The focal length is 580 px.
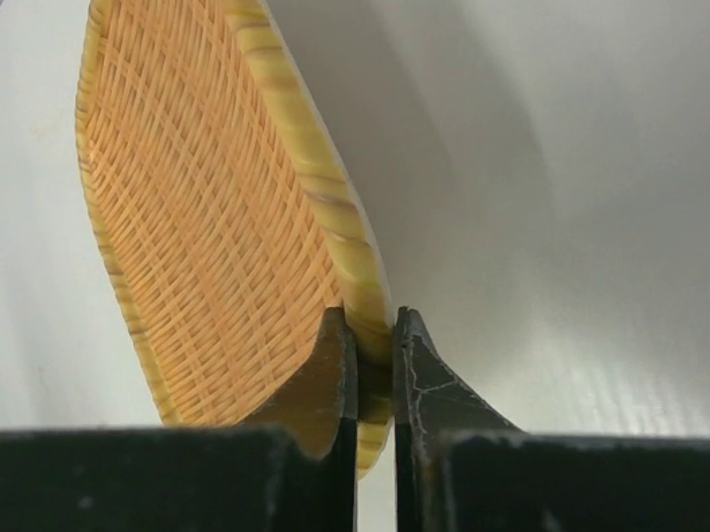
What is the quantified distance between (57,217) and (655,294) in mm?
354

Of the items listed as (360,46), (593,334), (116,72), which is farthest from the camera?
(116,72)

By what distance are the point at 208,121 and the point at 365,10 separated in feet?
0.20

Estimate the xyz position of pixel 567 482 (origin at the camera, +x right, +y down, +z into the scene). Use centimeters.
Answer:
(1.2, 1.2, 3.2)

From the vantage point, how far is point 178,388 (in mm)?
251

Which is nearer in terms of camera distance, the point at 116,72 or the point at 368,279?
the point at 368,279

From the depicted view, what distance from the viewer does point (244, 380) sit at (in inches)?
8.26

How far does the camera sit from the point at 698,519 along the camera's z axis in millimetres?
31

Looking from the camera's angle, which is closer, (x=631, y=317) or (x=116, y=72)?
(x=631, y=317)

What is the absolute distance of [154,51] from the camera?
20.6cm

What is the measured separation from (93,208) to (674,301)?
0.799 ft

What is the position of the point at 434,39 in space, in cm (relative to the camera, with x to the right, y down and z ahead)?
(2.3, -6.6, 16.7)

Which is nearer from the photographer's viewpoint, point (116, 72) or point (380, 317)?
point (380, 317)

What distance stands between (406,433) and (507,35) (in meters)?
0.12

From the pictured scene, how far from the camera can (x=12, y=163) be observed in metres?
0.41

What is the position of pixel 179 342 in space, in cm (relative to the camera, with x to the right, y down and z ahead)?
(-7.1, 3.1, 24.3)

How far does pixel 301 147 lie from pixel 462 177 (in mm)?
54

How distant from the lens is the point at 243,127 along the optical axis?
0.18 m

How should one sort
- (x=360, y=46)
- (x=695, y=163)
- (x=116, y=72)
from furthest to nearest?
(x=116, y=72)
(x=360, y=46)
(x=695, y=163)

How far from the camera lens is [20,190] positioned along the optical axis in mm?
409

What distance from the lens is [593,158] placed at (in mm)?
143

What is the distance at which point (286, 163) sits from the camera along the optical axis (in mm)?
160

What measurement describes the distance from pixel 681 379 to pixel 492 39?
10.0cm
